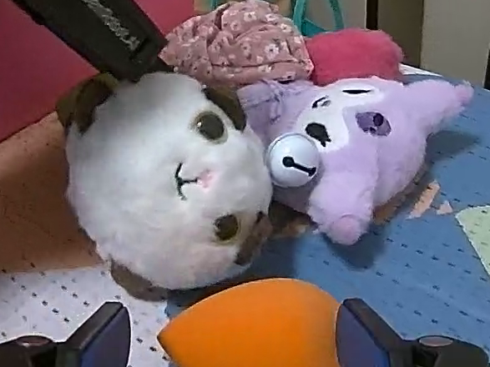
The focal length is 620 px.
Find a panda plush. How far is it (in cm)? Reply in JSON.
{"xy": [170, 194], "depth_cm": 18.6}
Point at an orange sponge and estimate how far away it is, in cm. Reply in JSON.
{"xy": [253, 348], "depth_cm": 16.6}
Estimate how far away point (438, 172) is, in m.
0.272
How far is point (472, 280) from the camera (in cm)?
21.5
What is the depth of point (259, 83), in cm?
28.3
